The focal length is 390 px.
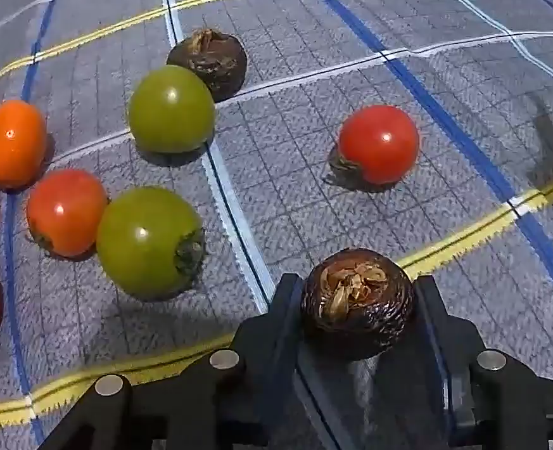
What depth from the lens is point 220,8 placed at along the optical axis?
0.23 metres

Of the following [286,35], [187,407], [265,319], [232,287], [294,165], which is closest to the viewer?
[187,407]

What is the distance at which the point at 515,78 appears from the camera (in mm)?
182

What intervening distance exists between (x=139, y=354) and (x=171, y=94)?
0.311 feet

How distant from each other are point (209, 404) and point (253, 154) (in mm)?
113

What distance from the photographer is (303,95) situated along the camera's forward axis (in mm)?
179

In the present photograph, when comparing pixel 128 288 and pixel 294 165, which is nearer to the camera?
pixel 128 288

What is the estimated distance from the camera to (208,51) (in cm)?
16.6

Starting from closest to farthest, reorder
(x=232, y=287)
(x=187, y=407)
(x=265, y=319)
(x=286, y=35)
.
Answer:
(x=187, y=407)
(x=265, y=319)
(x=232, y=287)
(x=286, y=35)

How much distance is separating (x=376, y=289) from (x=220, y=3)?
21.9 cm

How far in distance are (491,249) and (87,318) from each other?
0.509 feet

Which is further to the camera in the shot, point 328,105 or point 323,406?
point 328,105

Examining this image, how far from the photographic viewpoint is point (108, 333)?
127mm

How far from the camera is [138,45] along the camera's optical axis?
0.21m

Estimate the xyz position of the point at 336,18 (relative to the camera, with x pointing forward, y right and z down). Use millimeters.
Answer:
(215, 33, -128)

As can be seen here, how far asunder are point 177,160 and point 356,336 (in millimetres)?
106

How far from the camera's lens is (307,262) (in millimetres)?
138

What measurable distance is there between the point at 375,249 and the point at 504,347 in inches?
2.35

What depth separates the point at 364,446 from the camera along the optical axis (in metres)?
0.10

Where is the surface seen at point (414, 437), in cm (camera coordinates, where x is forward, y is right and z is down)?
(10.5, 4.0, 6.9)

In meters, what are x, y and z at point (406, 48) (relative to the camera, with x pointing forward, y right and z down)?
(0.196, 0.072, -0.101)

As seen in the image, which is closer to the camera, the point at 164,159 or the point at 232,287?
the point at 232,287

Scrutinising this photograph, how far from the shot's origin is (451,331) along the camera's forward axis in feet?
0.28
